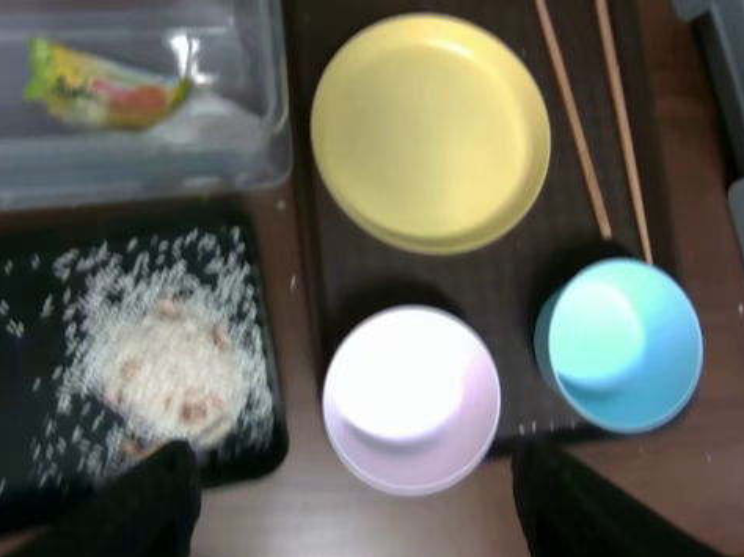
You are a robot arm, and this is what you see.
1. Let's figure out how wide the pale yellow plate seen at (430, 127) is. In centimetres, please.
Roughly 18.6 cm.
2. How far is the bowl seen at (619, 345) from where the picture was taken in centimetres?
Roughly 40.3 cm.
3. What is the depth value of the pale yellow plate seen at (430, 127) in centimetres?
Roughly 40.0 cm.
